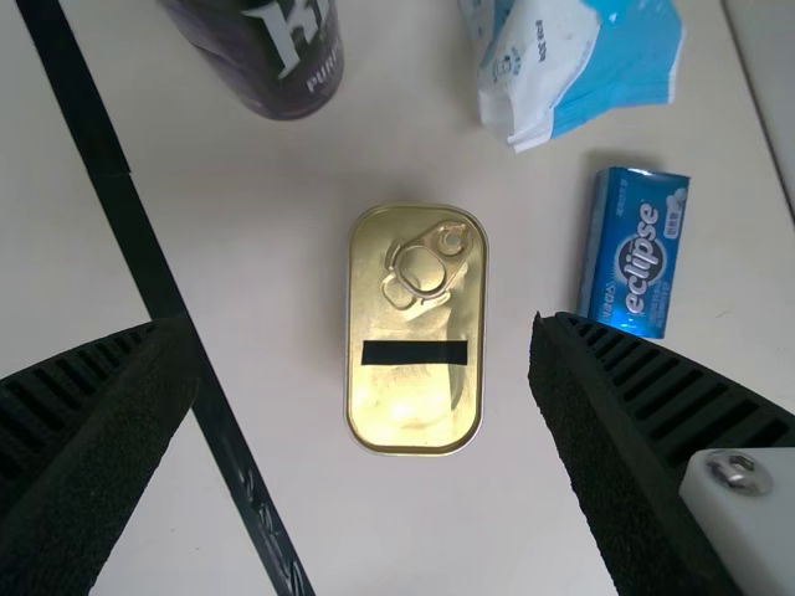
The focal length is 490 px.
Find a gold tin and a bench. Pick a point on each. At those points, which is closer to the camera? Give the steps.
Gold tin: pixel (415, 320), depth ≈ 18.5 cm
Bench: pixel (280, 373), depth ≈ 24.3 cm
Compare the depths: 18.5 < 24.3
Closer to the camera: gold tin
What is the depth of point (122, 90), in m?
0.233
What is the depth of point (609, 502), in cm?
7.5
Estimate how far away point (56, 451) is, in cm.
7.0
